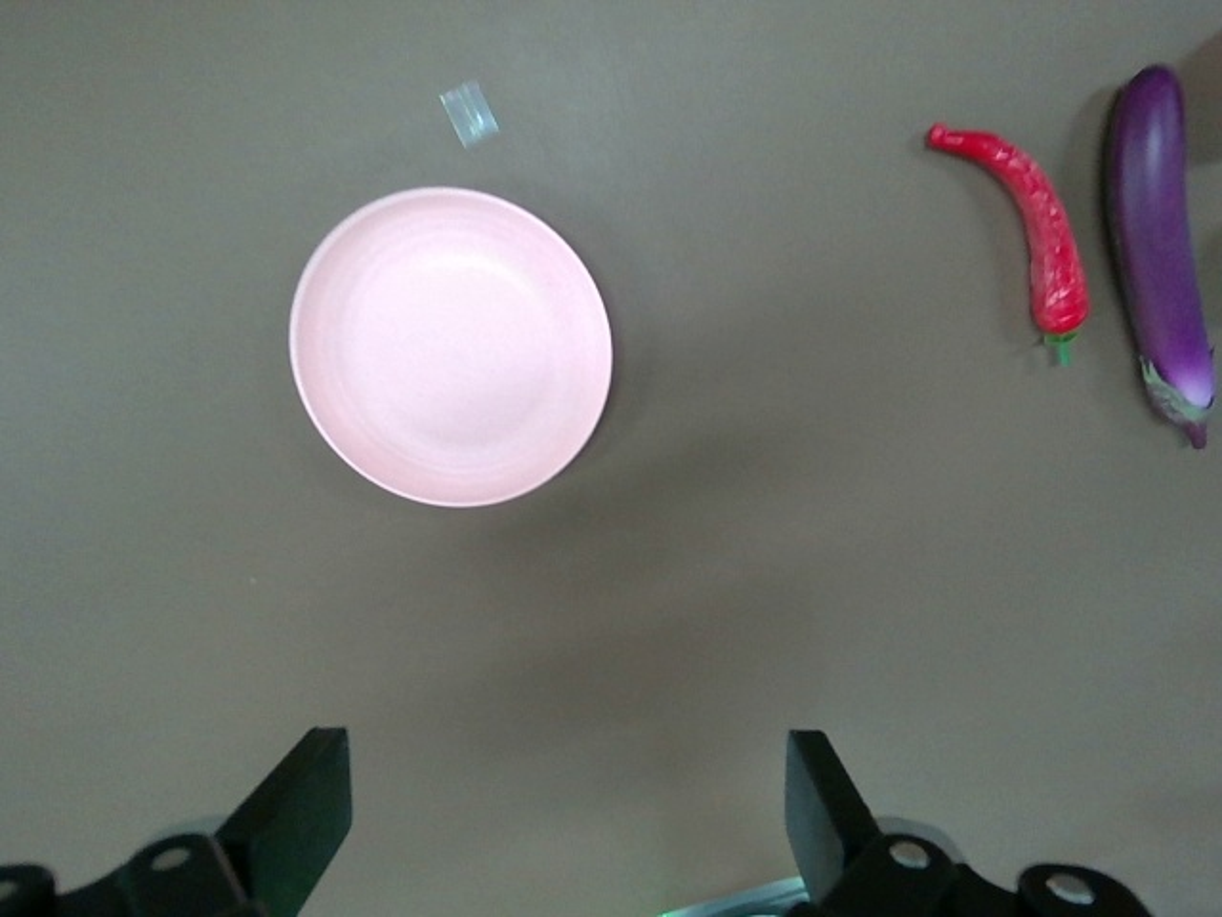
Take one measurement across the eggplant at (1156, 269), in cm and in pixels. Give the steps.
True size ≈ 22.7 cm
Endpoints: (1134, 77), (1175, 424)
Size in pixels = sqrt((1175 - 1134)^2 + (424 - 77)^2) = 349 px
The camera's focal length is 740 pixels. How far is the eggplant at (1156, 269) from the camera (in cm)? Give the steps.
Depth = focal length * true size / size in pixels = 740 * 22.7 / 349 = 48.1 cm
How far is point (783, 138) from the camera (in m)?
0.452
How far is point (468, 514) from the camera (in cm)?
51.4
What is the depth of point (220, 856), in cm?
10.5
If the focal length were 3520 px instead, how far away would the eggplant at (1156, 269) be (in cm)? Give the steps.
Depth = focal length * true size / size in pixels = 3520 * 22.7 / 349 = 229.0 cm
